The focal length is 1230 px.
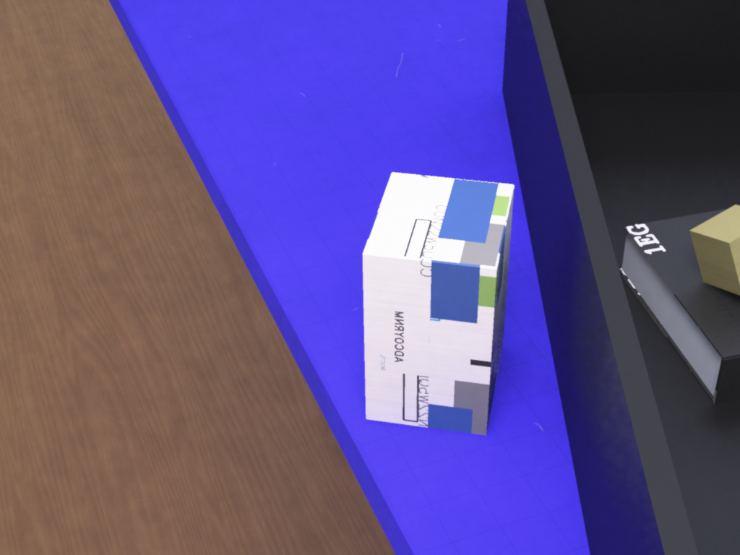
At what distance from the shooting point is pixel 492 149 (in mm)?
882

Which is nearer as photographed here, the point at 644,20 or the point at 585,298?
the point at 585,298

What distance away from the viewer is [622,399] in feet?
1.661

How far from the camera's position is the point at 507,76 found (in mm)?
911

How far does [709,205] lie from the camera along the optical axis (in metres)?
0.817

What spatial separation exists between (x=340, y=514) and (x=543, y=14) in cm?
107.8

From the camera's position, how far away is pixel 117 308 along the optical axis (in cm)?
210.0

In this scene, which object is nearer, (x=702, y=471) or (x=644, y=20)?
(x=702, y=471)

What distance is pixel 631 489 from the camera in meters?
0.492

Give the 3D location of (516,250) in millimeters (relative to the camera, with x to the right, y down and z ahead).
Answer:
(94, -17, 785)

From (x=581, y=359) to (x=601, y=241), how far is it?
2.39 inches

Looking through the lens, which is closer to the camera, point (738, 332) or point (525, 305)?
point (738, 332)

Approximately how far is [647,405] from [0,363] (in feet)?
5.433

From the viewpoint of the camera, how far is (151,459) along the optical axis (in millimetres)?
1816

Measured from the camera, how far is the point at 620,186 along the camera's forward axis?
0.836 m

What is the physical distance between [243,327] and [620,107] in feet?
4.004

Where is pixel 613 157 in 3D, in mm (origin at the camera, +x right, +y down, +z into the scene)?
(172, -85, 866)
